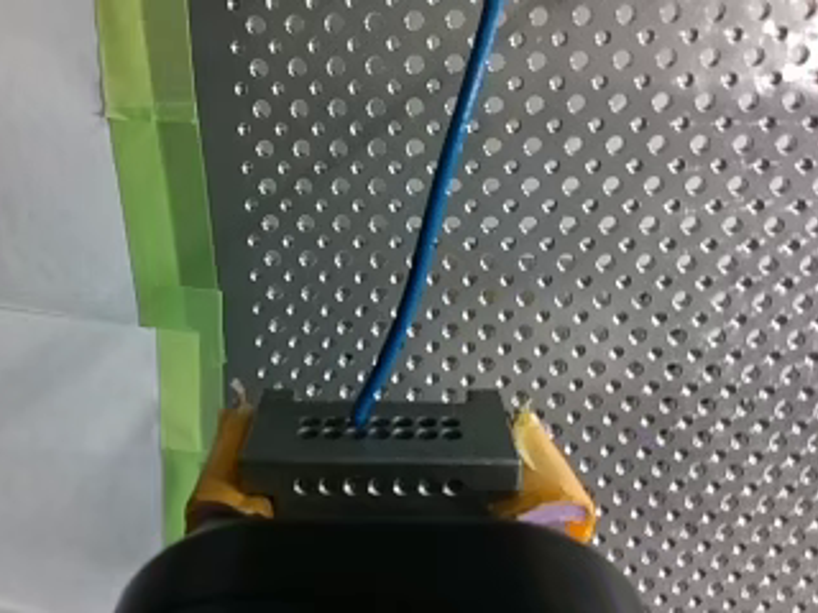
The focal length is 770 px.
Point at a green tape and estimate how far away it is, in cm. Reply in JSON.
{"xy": [144, 39], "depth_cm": 39.8}
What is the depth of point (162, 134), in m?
0.41
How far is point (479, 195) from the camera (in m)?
0.40
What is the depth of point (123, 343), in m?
0.46
